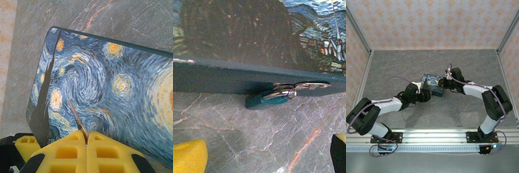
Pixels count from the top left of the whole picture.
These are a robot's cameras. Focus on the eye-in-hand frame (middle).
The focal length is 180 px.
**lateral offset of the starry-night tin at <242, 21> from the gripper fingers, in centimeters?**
Left: 1.1 centimeters

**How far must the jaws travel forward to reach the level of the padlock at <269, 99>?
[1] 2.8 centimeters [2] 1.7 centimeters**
[1]

